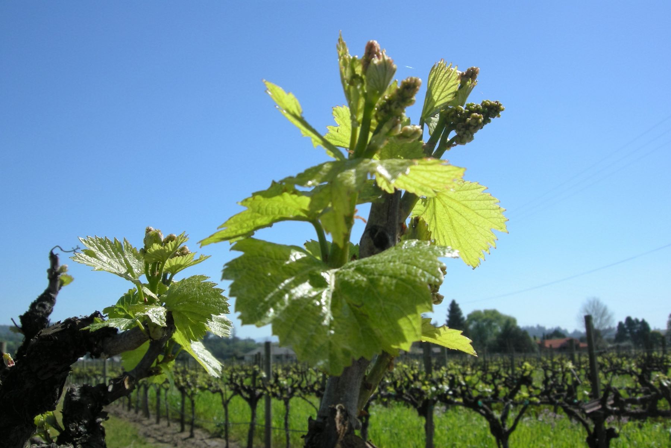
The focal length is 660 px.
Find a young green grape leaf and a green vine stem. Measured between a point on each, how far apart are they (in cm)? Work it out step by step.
Young green grape leaf: at (335, 299), depth ≈ 28.9 cm
Green vine stem: at (374, 377), depth ≈ 29.1 cm
Offset across the image ≈ 3.9 cm
Depth offset = 29.1 − 28.9 = 0.2 cm
Total distance = √(offset across the image² + depth offset²) = √(3.9² + 0.2²) = 3.9 cm
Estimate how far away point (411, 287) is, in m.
0.288
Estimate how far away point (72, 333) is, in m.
0.298
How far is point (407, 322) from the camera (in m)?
0.288
